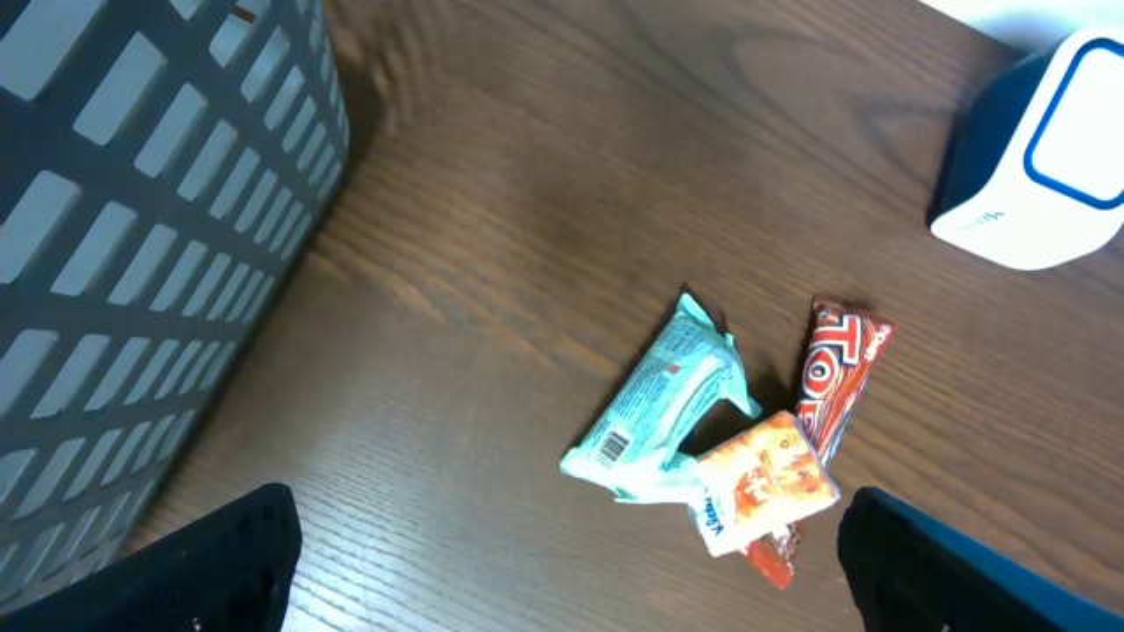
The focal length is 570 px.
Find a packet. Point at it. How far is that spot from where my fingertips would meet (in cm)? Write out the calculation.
Where the fingertips would meet: at (559, 518), depth ≈ 9.5 cm
Packet: at (689, 374), depth ≈ 31.4 cm
Forward = object depth - fingertip depth = 31.4 - 9.5 = 21.9 cm
Right of the fingertips ≈ 6.9 cm
Down from the fingertips ≈ -0.2 cm
Total distance = √(forward² + right² + down²) = √(21.9² + 6.9² + (-0.2)²) = 23.0 cm
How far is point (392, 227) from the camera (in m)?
0.341
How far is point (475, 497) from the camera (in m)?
0.331
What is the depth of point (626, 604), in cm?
33.7
